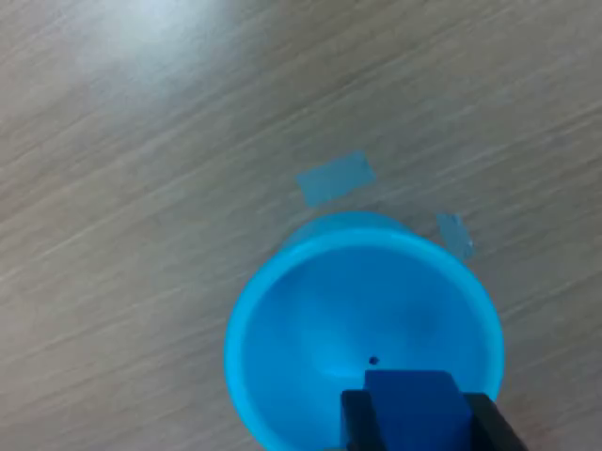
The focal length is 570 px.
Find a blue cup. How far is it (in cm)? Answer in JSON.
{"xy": [358, 295], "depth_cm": 27.0}
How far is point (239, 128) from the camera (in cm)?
26.1
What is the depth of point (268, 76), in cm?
25.5
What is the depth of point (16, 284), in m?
0.283
